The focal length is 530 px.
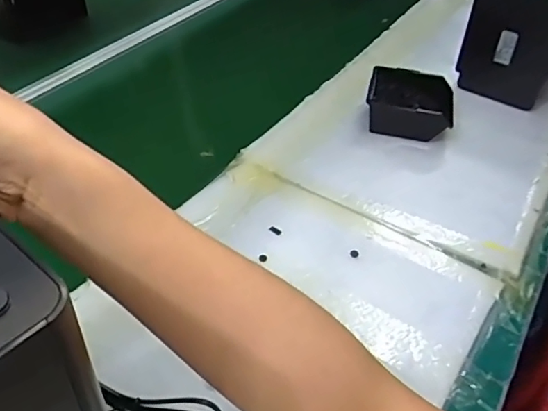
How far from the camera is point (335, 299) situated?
0.601 m

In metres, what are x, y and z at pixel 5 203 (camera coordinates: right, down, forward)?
(-0.127, -0.001, 0.250)

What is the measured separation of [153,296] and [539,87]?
0.839 m

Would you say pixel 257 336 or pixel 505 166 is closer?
pixel 257 336

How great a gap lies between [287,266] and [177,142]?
1.168m

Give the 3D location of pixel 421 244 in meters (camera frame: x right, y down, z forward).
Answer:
(0.184, 0.048, 0.665)

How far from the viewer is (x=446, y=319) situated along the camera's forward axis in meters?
0.584

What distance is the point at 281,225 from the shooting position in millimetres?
674

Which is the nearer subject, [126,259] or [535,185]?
[126,259]

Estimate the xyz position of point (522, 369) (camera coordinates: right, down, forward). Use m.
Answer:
(0.501, 0.330, 1.086)

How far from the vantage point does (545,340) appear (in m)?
1.031

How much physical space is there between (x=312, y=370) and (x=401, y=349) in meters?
0.290

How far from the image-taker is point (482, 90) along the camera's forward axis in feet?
3.069

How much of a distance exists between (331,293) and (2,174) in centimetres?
42.7

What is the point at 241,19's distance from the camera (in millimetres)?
1683

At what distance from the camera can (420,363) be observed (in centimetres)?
54.0

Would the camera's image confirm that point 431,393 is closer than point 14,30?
Yes

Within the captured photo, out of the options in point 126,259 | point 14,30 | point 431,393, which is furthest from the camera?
point 14,30

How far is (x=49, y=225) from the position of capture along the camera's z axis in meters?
0.258

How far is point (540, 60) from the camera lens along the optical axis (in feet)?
2.741

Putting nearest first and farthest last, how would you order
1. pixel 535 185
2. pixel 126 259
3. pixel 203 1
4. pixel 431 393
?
pixel 126 259 < pixel 431 393 < pixel 535 185 < pixel 203 1

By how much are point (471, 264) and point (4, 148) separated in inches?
21.92

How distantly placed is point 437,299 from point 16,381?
1.422 ft
